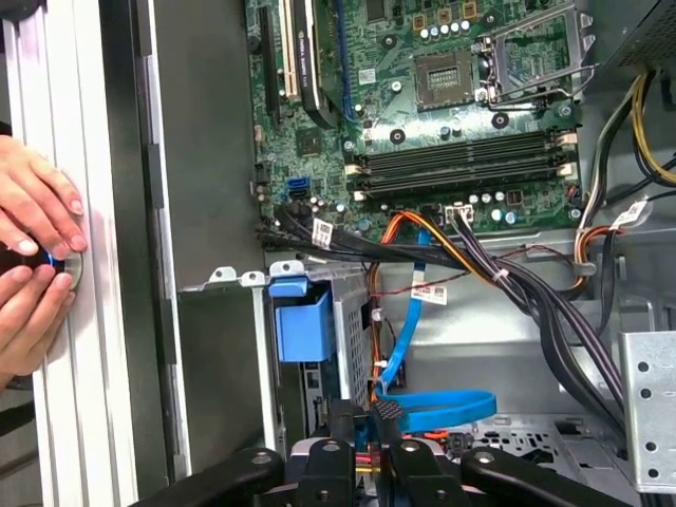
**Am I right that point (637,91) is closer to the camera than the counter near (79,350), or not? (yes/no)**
Yes.

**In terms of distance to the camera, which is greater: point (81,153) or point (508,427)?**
Point (81,153).

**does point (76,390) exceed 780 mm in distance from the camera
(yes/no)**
No.

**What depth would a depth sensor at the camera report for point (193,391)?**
237 mm.

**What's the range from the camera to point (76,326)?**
431 mm.

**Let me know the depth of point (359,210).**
331 mm.

